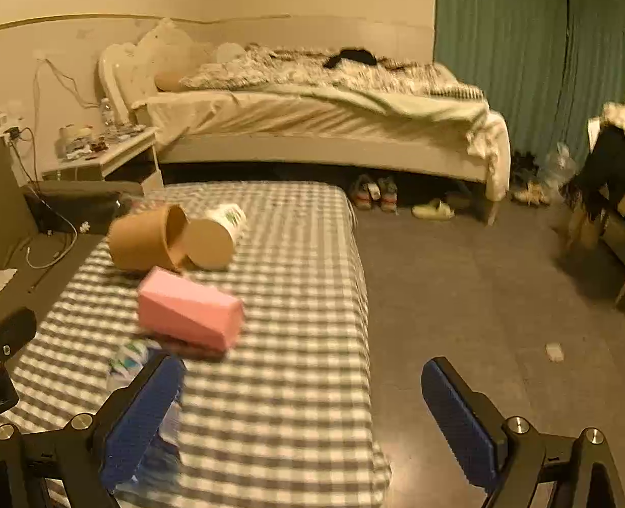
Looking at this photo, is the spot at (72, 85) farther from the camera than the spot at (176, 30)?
no
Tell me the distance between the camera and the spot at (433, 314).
The depth is 1.03 m.
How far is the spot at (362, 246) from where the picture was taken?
The spot at (362, 246) sits about 1.35 m away.
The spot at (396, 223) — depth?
Roughly 1.52 m.
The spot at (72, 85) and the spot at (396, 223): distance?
~1.78 m
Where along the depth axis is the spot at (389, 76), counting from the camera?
That's 1.49 m.
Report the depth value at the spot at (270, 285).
Roughly 0.37 m.
